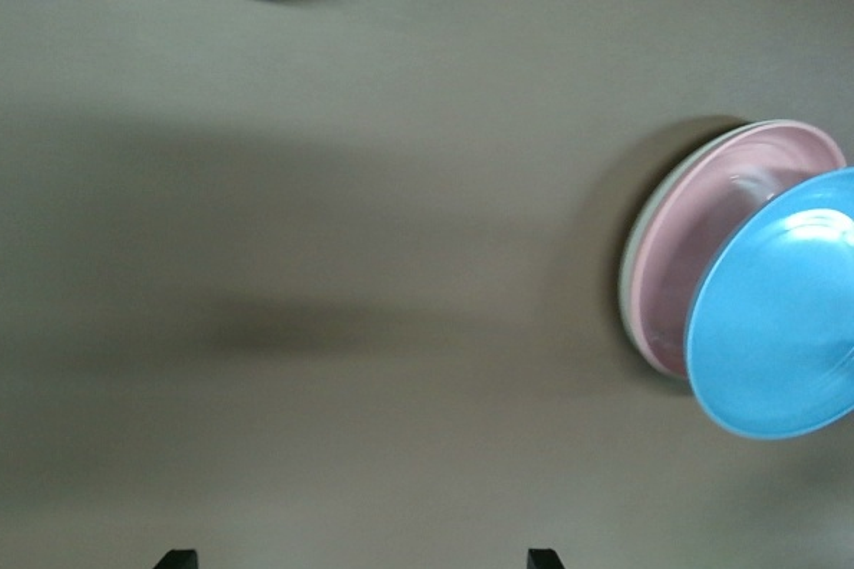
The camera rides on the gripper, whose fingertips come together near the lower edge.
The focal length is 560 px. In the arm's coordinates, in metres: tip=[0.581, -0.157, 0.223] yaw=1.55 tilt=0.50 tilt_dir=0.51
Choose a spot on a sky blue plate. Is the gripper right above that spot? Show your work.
Sky blue plate: at (781, 309)
Where the gripper would land: (285, 280)
Gap right in the image ≈ 0.363 m
Gap up in the image ≈ -0.049 m
Image right, in the arm's axes = (cos(yaw), sin(yaw)) = (cos(1.55), sin(1.55)) = (0.021, 1.000)
Image up, in the arm's axes = (-sin(yaw), cos(yaw)) = (-1.000, 0.021)
Move = gap right × image right + gap up × image up = 0.363 × (0.021, 1.000) + (-0.049) × (-1.000, 0.021) = (0.057, 0.362) m
New position = tip + move = (0.581, -0.157) + (0.057, 0.362) = (0.638, 0.205) m
Length of the move = √(0.057² + 0.362²) = 0.366 m
Lined up (within 0.02 m)? 0.366 ≥ 0.02, so no
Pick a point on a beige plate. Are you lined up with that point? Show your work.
Beige plate: at (626, 275)
Where the gripper would land: (285, 280)
Gap right in the image ≈ 0.242 m
Gap up in the image ≈ -0.019 m
Image right, in the arm's axes = (cos(yaw), sin(yaw)) = (cos(1.55), sin(1.55)) = (0.021, 1.000)
Image up, in the arm's axes = (-sin(yaw), cos(yaw)) = (-1.000, 0.021)
Move = gap right × image right + gap up × image up = 0.242 × (0.021, 1.000) + (-0.019) × (-1.000, 0.021) = (0.024, 0.242) m
New position = tip + move = (0.581, -0.157) + (0.024, 0.242) = (0.605, 0.085) m
Length of the move = √(0.024² + 0.242²) = 0.243 m
Lined up (within 0.02 m)? 0.243 ≥ 0.02, so no
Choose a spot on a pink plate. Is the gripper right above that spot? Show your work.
Pink plate: at (711, 232)
Where the gripper would land: (285, 280)
Gap right in the image ≈ 0.302 m
Gap up in the image ≈ 0.010 m
Image right, in the arm's axes = (cos(yaw), sin(yaw)) = (cos(1.55), sin(1.55)) = (0.021, 1.000)
Image up, in the arm's axes = (-sin(yaw), cos(yaw)) = (-1.000, 0.021)
Move = gap right × image right + gap up × image up = 0.302 × (0.021, 1.000) + 0.010 × (-1.000, 0.021) = (-0.004, 0.302) m
New position = tip + move = (0.581, -0.157) + (-0.004, 0.302) = (0.577, 0.145) m
Length of the move = √((-0.004)² + 0.302²) = 0.302 m
Lined up (within 0.02 m)? 0.302 ≥ 0.02, so no
